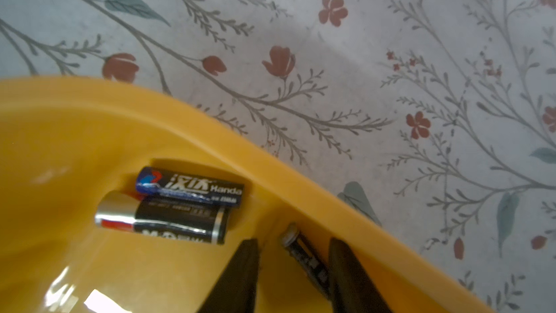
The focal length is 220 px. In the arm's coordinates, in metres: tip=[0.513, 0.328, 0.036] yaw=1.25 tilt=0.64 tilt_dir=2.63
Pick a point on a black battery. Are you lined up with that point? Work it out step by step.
Black battery: pixel (306, 261)
Spot straight below the gripper: (293, 250)
Error right in the image ≈ 0.006 m
Error up in the image ≈ -0.004 m
Image right, in the arm's axes = (cos(yaw), sin(yaw)) = (cos(1.25), sin(1.25)) = (0.315, 0.949)
Image up, in the arm's axes = (-sin(yaw), cos(yaw)) = (-0.949, 0.315)
Move = error right · image right + error up · image up = 0.006 · (0.315, 0.949) + (-0.004) · (-0.949, 0.315) = (0.006, 0.004) m
New position = tip + move = (0.513, 0.328) + (0.006, 0.004) = (0.519, 0.332) m
Distance to move = √(0.006² + 0.004²) = 0.007 m
Lined up (within 0.02 m)? 0.007 < 0.02, so yes
